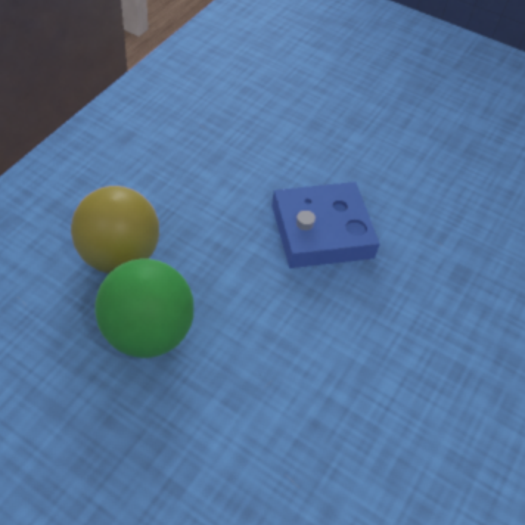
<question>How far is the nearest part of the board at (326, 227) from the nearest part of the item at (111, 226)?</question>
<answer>0.10 metres</answer>
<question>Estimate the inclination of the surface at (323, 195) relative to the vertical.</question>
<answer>90°</answer>
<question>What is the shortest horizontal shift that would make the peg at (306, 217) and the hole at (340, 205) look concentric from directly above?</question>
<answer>0.04 metres</answer>
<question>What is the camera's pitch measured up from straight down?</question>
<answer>37°</answer>
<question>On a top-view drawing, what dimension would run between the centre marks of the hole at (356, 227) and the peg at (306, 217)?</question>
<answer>0.04 metres</answer>
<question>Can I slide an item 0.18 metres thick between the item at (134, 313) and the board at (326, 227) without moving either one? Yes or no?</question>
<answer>No</answer>
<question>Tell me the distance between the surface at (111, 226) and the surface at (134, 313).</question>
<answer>0.08 metres</answer>
